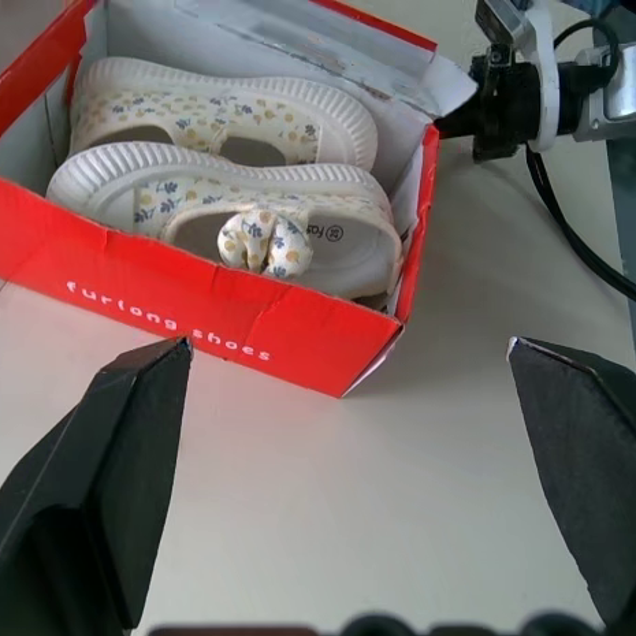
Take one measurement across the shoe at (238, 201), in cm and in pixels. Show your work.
Real span ≈ 14.6 cm
Edges: (76, 155), (401, 247)
Apparent span = √((401 − 76)² + (247 − 155)²) = 338 px
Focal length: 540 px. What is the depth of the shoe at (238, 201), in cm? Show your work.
Depth = focal length × real span / apparent span = 540 × 14.6 / 338 = 23.3 cm
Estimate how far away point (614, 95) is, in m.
0.319
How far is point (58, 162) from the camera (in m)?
0.275
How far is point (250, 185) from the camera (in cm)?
23.9
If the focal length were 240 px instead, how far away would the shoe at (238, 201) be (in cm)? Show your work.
Depth = focal length × real span / apparent span = 240 × 14.6 / 338 = 10.4 cm
